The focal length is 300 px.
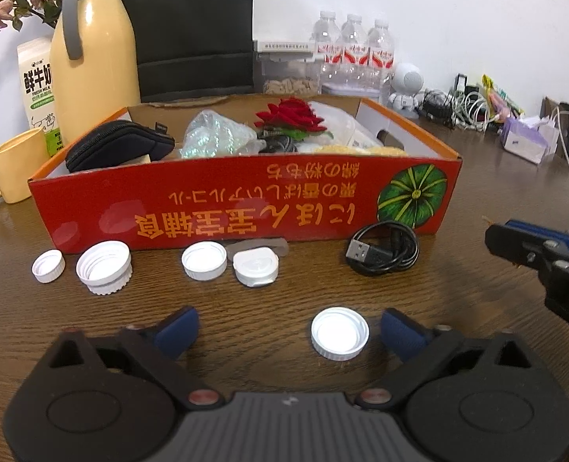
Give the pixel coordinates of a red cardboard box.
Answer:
[245, 208]

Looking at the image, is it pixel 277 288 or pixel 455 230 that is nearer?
pixel 277 288

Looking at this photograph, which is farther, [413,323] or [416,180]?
[416,180]

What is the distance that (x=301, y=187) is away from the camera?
7.32 inches

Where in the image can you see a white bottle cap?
(340, 338)

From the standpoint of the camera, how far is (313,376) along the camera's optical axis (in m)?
0.132

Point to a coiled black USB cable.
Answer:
(383, 247)

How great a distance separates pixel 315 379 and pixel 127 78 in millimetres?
427

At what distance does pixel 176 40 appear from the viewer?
0.407 m

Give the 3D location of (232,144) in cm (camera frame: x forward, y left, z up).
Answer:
(20.0, 3.7, 6.1)

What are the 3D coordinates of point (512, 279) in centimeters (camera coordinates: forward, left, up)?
(18.5, -18.6, -3.8)

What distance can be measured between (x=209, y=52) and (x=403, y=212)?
427 millimetres

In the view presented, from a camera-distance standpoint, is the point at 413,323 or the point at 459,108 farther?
the point at 459,108

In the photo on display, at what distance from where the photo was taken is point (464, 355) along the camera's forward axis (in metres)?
0.075

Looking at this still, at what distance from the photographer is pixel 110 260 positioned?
6.76 inches

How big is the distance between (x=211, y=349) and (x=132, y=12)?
1.793ft

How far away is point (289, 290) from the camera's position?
0.586 feet

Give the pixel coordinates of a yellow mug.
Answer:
(12, 170)

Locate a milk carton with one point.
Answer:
(36, 90)

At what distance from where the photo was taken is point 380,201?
0.200 metres

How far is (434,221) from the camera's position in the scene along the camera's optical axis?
219mm

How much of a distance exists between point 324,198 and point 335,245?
0.040 meters
